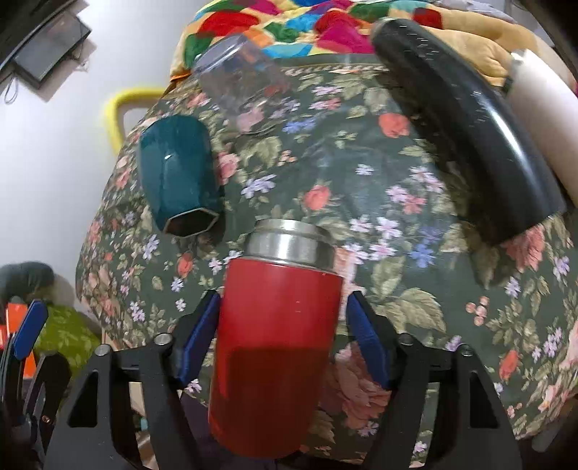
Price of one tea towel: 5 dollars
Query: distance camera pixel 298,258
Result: Somewhere near 99 millimeters.
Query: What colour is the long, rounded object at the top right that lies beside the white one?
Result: It is black.
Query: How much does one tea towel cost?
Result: One tea towel costs 5 dollars.
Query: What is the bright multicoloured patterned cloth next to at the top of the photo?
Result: The flowery surface
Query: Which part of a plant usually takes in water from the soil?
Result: The roots usually take in water from the soil.
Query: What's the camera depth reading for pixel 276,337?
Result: The depth is 87 millimeters.
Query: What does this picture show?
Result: A gripper with black fingers is reaching around an object on a flowery surface, with several other cup-like or cylindrical items nearby.
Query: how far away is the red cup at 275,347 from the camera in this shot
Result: 86 millimeters.
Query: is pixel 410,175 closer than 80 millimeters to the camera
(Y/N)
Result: N
